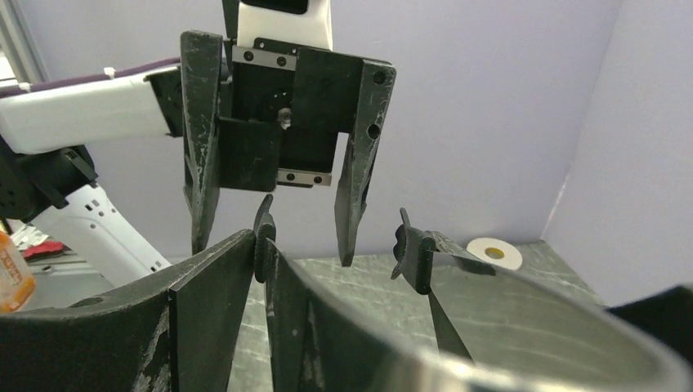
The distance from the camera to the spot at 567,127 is 0.756m.
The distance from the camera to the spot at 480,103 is 0.705m.
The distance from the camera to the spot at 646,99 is 0.612m.
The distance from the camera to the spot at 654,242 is 0.603m.
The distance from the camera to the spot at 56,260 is 0.778m.
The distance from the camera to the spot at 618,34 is 0.664m.
